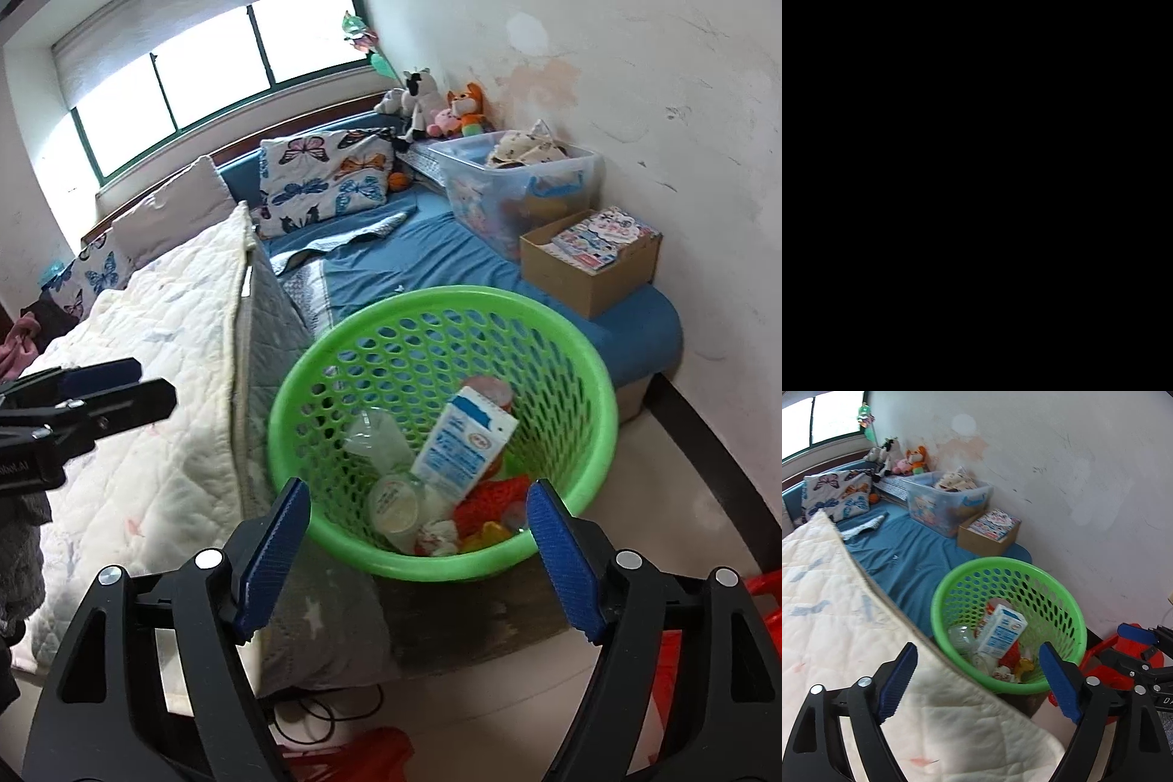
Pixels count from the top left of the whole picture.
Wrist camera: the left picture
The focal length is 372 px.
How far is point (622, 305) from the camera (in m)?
0.687
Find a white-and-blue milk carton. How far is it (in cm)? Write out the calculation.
Position in the image: (463, 445)
Edges: (434, 425), (490, 465)
Size in pixels = √((490 − 434)² + (465 − 425)²) = 69 px
True size ≈ 6.5 cm
Depth = focal length × true size / size in pixels = 372 × 6.5 / 69 = 35.0 cm
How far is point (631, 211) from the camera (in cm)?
69.5
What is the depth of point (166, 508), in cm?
20.6
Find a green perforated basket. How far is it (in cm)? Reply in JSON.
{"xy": [445, 295], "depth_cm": 35.6}
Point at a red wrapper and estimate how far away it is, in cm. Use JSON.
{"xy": [494, 499], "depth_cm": 36.8}
